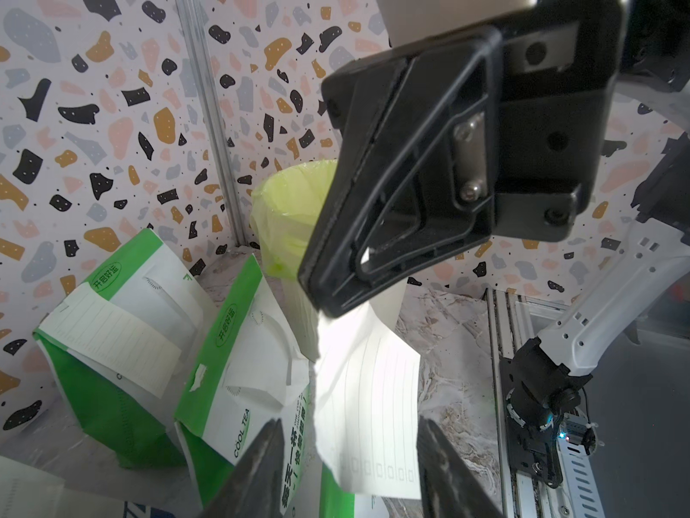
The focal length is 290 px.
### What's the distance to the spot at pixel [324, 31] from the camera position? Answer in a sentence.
The depth of the spot at pixel [324, 31] is 58.7 centimetres.

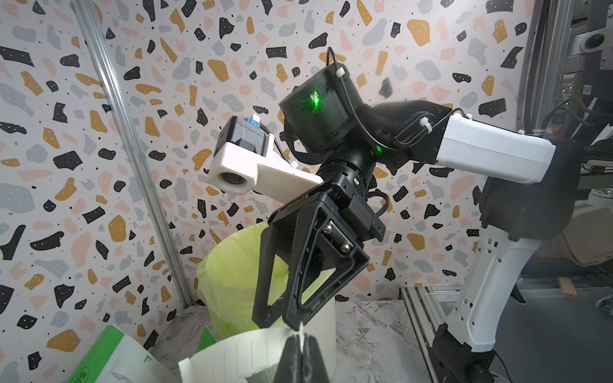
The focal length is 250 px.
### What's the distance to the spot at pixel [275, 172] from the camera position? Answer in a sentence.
The depth of the spot at pixel [275, 172] is 21.5 centimetres.

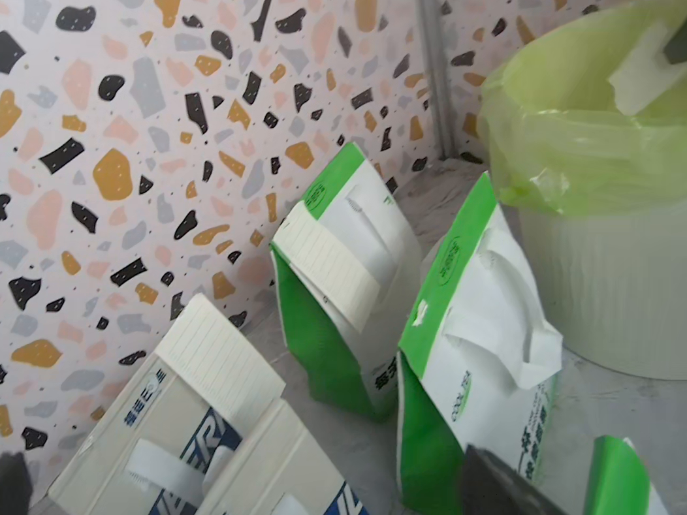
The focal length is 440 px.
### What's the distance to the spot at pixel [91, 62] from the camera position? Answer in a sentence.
The depth of the spot at pixel [91, 62] is 47.5 centimetres.

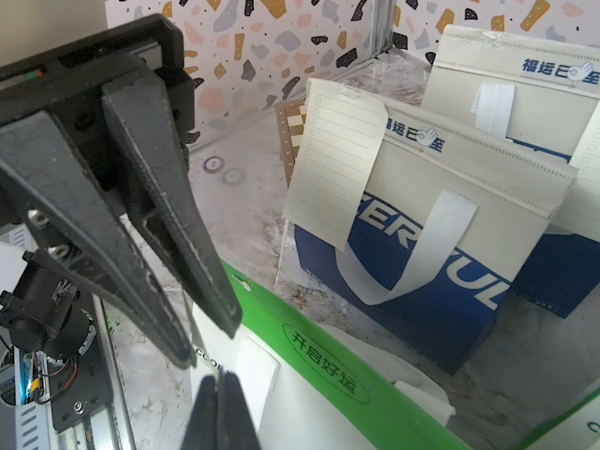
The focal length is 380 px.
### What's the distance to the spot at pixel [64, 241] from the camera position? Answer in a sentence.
The depth of the spot at pixel [64, 241] is 12.0 centimetres.

